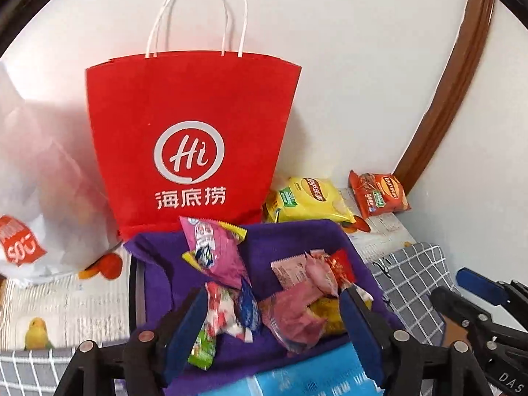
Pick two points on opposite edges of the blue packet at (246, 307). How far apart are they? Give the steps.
Actual size: about 5.4 cm
Opposite edges: (241, 286), (253, 332)
Size in the image = sqrt((253 - 241)^2 + (332 - 286)^2) = 48 px
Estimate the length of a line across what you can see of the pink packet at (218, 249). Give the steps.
Actual size: about 5.7 cm
Opposite edges: (193, 258), (237, 244)
Size in the image = sqrt((237 - 193)^2 + (258 - 244)^2) = 46 px
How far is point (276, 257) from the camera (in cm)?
34.9
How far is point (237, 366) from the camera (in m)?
0.217
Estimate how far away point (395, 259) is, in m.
0.400
